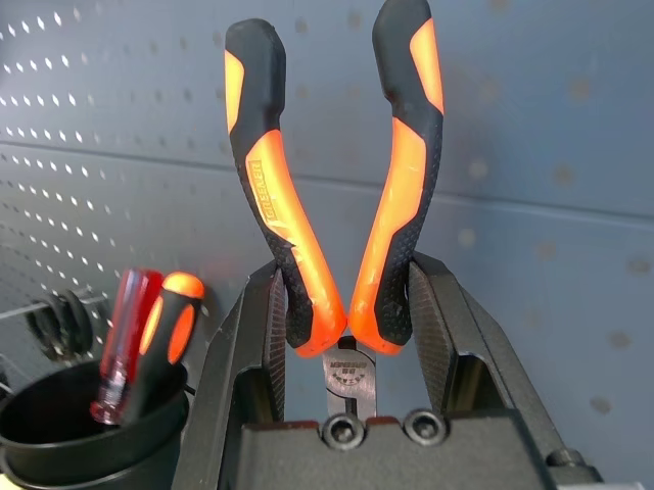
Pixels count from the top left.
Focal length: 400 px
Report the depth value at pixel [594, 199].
5.1 in
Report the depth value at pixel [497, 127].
5.5 in
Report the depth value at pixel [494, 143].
5.5 in
